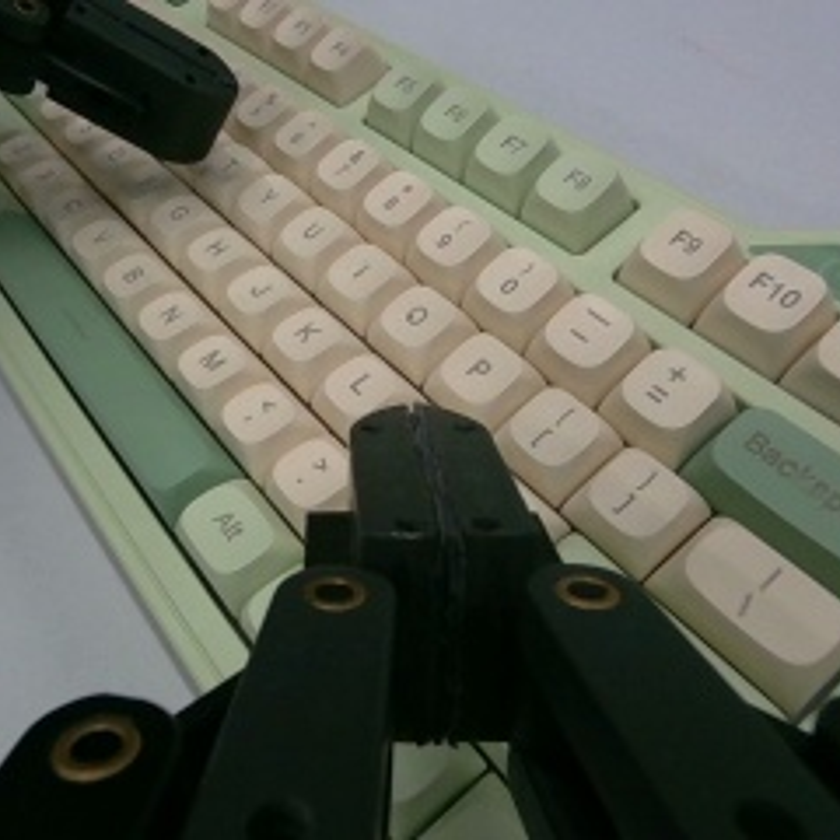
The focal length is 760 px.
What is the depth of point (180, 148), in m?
0.18
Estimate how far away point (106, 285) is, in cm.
18.1
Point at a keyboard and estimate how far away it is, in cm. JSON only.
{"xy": [785, 428], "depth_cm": 12.2}
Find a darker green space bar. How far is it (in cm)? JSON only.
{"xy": [173, 456], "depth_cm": 15.0}
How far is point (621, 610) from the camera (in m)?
0.06
